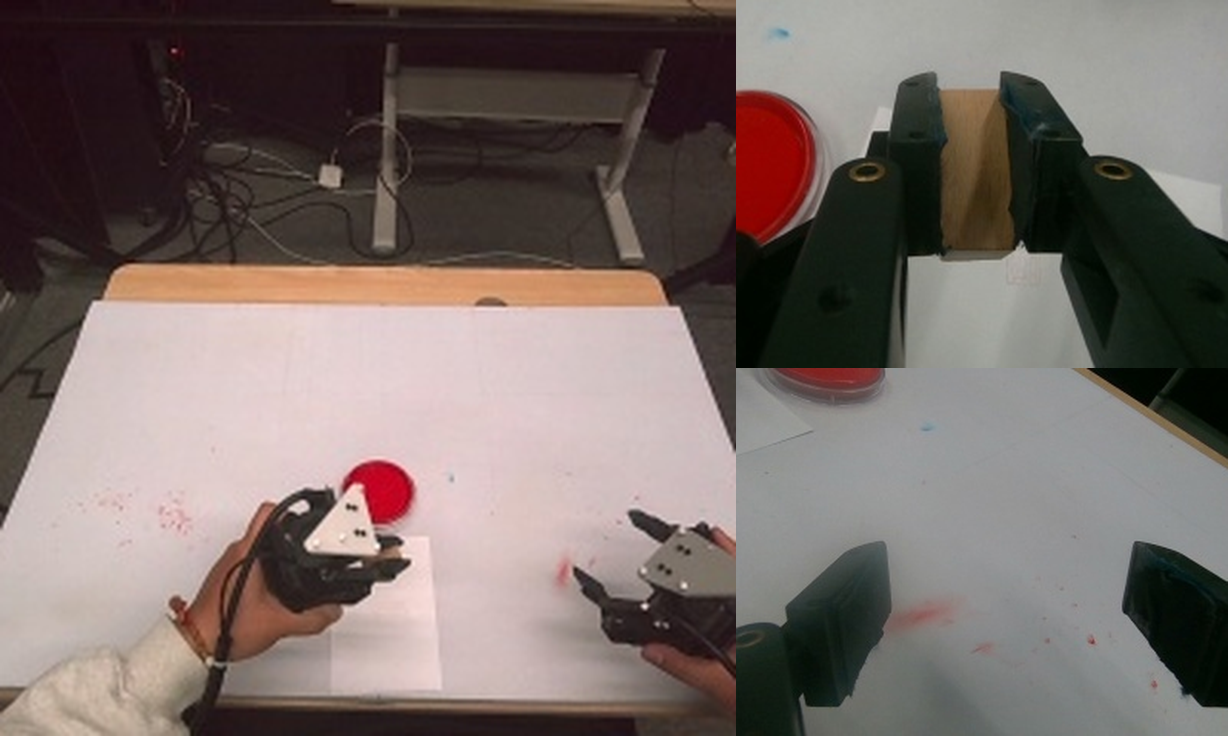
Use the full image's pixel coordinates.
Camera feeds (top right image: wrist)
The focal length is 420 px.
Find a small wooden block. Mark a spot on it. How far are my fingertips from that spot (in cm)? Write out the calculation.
Where the fingertips would meet: pixel (964, 119), depth ≈ 10.8 cm
Small wooden block: pixel (976, 170), depth ≈ 9.7 cm
Forward = object depth − fingertip depth = 9.7 − 10.8 = -1.1 cm
Right of the fingertips ≈ 0.2 cm
Down from the fingertips ≈ 1.2 cm
Distance = √(forward² + right² + down²) = √((-1.1)² + 0.2² + 1.2²) = 1.6 cm
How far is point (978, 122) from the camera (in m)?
0.101
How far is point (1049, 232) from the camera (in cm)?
8.7
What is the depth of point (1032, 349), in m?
0.146
